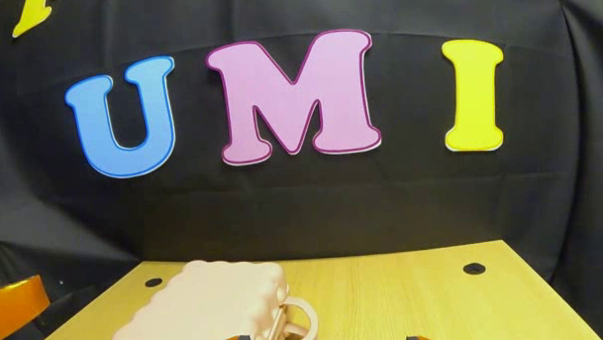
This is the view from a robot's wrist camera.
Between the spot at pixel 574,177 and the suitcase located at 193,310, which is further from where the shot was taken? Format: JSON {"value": "spot at pixel 574,177"}
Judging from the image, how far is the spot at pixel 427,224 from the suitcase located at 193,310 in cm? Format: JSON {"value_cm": 59.8}
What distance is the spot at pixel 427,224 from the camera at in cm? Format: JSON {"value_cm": 75.0}
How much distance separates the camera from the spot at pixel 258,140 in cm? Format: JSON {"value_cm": 69.2}
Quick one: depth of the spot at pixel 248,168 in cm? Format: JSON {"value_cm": 71.9}
